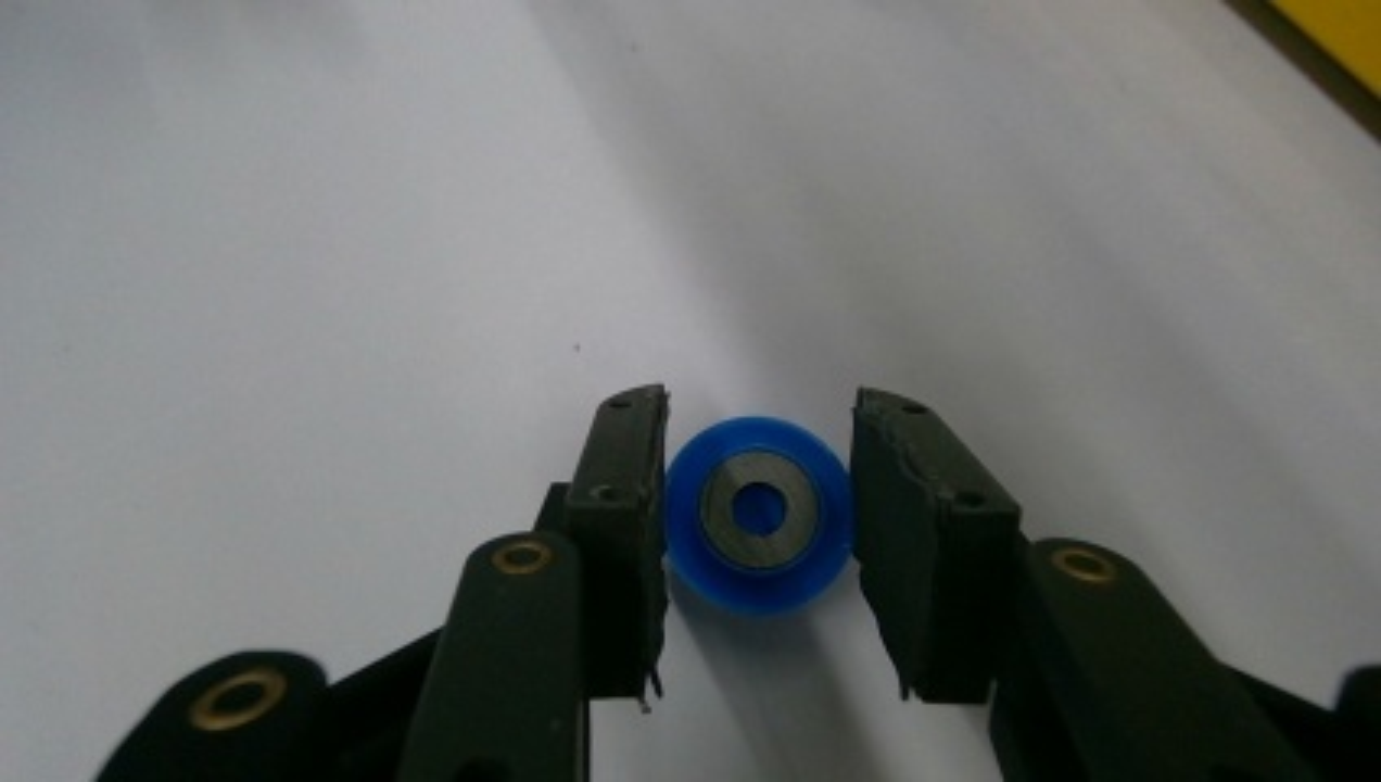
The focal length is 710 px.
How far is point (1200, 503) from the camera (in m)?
0.115
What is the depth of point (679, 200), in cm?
13.9
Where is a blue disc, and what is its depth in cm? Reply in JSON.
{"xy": [760, 506], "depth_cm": 9.0}
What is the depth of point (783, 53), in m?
0.151
